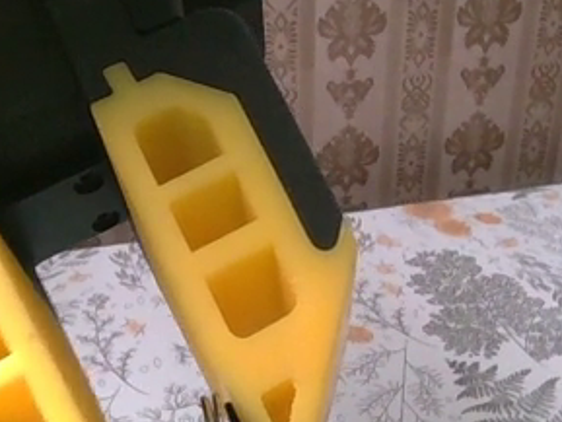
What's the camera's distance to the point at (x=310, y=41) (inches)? Maybe 28.5 in.
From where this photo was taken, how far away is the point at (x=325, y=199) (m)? Its depth is about 0.111 m.
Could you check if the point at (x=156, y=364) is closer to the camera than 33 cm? no
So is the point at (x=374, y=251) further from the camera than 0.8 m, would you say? no
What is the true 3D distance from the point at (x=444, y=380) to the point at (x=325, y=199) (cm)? Looks like 42.8 cm.
